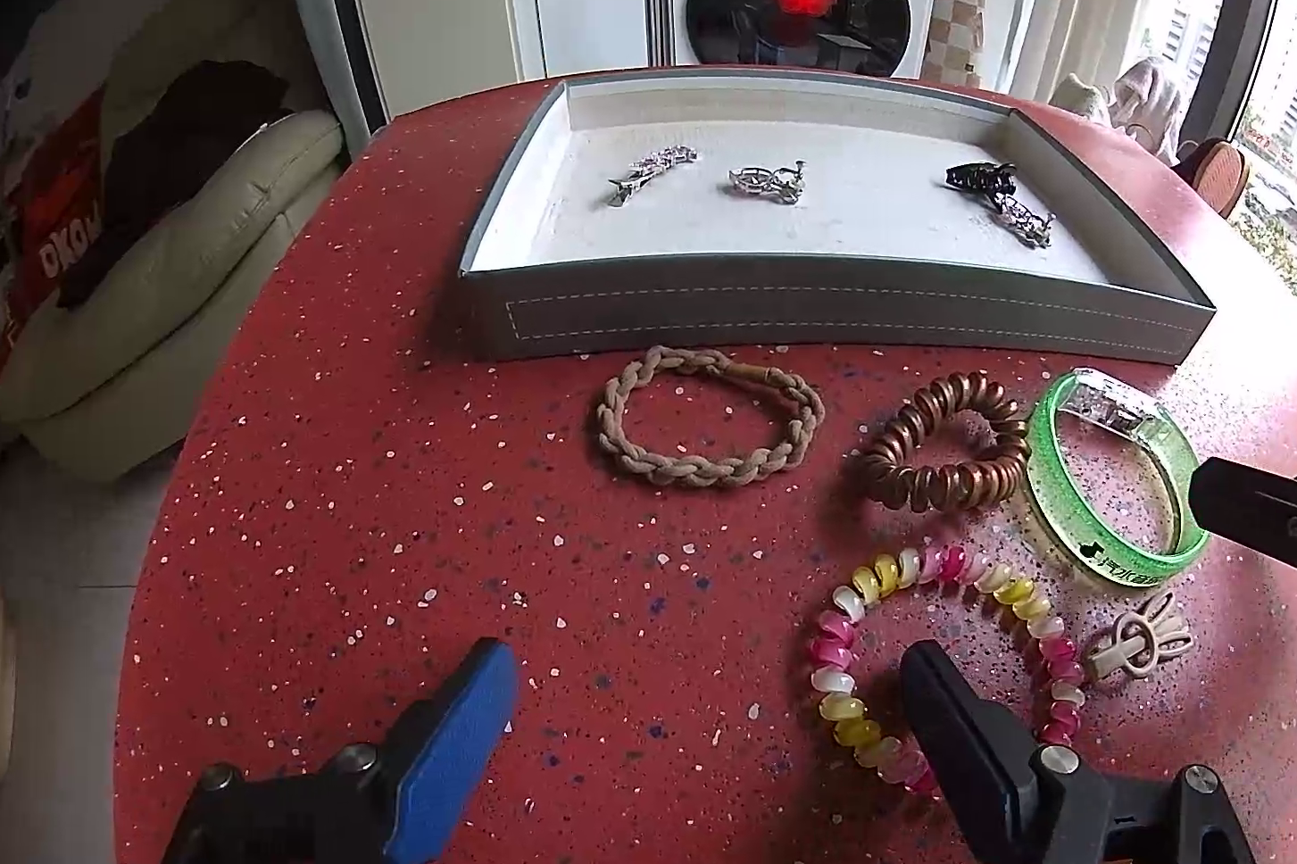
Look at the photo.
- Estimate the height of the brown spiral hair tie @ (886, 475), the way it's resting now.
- 0.9 inches
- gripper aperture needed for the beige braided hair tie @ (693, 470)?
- 2.4 inches
